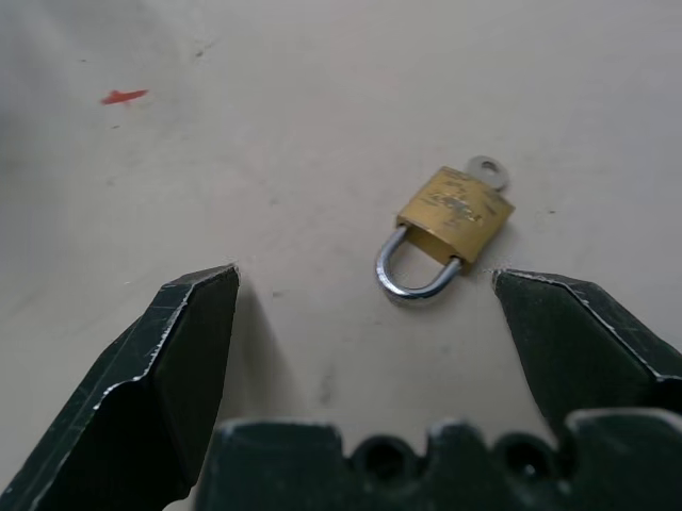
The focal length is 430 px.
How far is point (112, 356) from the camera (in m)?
0.061
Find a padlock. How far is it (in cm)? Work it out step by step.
Location: (458, 212)
Opposite edges: (410, 200), (477, 258)
Size in pixels = sqrt((477 - 410)^2 + (258 - 200)^2) = 89 px
Actual size ≈ 2.3 cm
Depth = focal length * actual size / size in pixels = 430 * 2.3 / 89 = 11.1 cm
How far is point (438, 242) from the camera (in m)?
0.110
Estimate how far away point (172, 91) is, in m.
0.152
